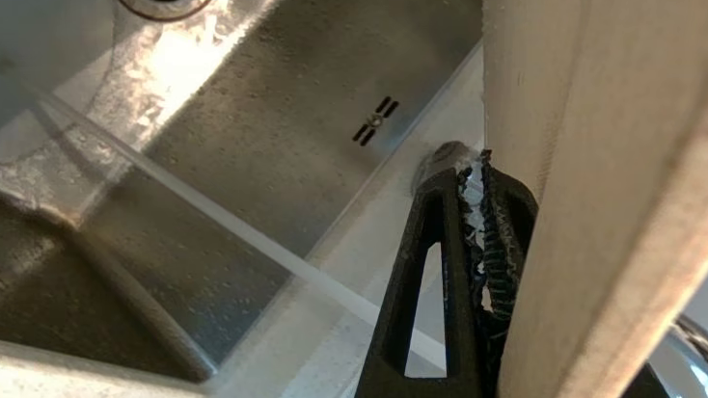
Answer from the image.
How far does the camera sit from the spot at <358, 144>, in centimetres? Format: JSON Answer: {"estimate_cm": 53.5}
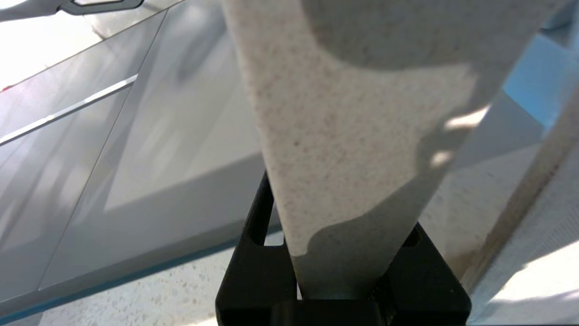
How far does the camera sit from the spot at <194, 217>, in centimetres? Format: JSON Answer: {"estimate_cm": 26.9}
